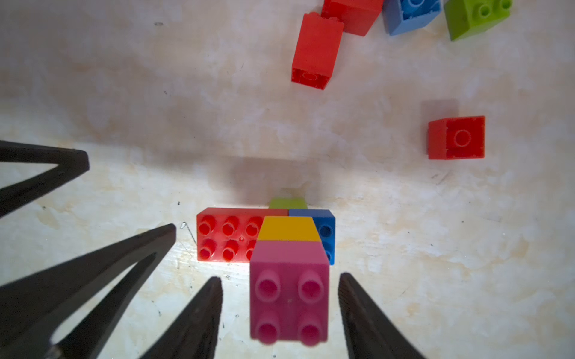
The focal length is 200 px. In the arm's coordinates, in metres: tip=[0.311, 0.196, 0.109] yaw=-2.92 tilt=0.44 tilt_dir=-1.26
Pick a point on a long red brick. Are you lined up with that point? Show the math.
Long red brick: at (227, 236)
Spot straight below the gripper: (281, 287)
Error right in the image: about -0.039 m
Error up in the image: about 0.009 m
Image right, in the arm's axes = (cos(yaw), sin(yaw)) = (cos(-2.92), sin(-2.92)) = (-0.976, -0.220)
Image up, in the arm's axes = (-sin(yaw), cos(yaw)) = (0.220, -0.976)
Move = error right * image right + error up * image up = -0.039 * (-0.976, -0.220) + 0.009 * (0.220, -0.976) = (0.040, 0.000) m
Goal = tip + move = (0.311, 0.196) + (0.040, 0.000) = (0.351, 0.196) m
Distance to move = sqrt(0.040^2 + 0.000^2) = 0.040 m
Lined up (within 0.02 m)? 0.040 >= 0.02, so no
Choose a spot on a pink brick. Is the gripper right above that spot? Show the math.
Pink brick: at (289, 298)
Spot straight below the gripper: (281, 287)
Error right in the image: about 0.003 m
Error up in the image: about 0.006 m, after correcting for the viewing angle (in raw pixels, the point is below the landing spot)
Image right, in the arm's axes = (cos(yaw), sin(yaw)) = (cos(-2.92), sin(-2.92)) = (-0.976, -0.220)
Image up, in the arm's axes = (-sin(yaw), cos(yaw)) = (0.220, -0.976)
Move = error right * image right + error up * image up = 0.003 * (-0.976, -0.220) + 0.006 * (0.220, -0.976) = (-0.002, -0.007) m
Goal = tip + move = (0.311, 0.196) + (-0.002, -0.007) = (0.309, 0.189) m
Distance to move = sqrt((-0.002)^2 + (-0.007)^2) = 0.007 m
Lined up (within 0.02 m)? 0.007 < 0.02, so yes
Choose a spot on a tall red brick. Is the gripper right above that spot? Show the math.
Tall red brick: at (317, 50)
Spot straight below the gripper: (281, 287)
Error right in the image: about 0.025 m
Error up in the image: about 0.137 m
Image right, in the arm's axes = (cos(yaw), sin(yaw)) = (cos(-2.92), sin(-2.92)) = (-0.976, -0.220)
Image up, in the arm's axes = (-sin(yaw), cos(yaw)) = (0.220, -0.976)
Move = error right * image right + error up * image up = 0.025 * (-0.976, -0.220) + 0.137 * (0.220, -0.976) = (0.006, -0.139) m
Goal = tip + move = (0.311, 0.196) + (0.006, -0.139) = (0.317, 0.057) m
Distance to move = sqrt(0.006^2 + (-0.139)^2) = 0.139 m
Lined up (within 0.02 m)? 0.139 >= 0.02, so no
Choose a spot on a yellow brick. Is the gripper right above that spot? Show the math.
Yellow brick: at (287, 229)
Spot straight below the gripper: (281, 287)
Error right in the image: about 0.002 m
Error up in the image: about 0.020 m
Image right, in the arm's axes = (cos(yaw), sin(yaw)) = (cos(-2.92), sin(-2.92)) = (-0.976, -0.220)
Image up, in the arm's axes = (-sin(yaw), cos(yaw)) = (0.220, -0.976)
Move = error right * image right + error up * image up = 0.002 * (-0.976, -0.220) + 0.020 * (0.220, -0.976) = (0.002, -0.020) m
Goal = tip + move = (0.311, 0.196) + (0.002, -0.020) = (0.313, 0.176) m
Distance to move = sqrt(0.002^2 + (-0.020)^2) = 0.02010 m
Lined up (within 0.02 m)? 0.02010 >= 0.02, so no
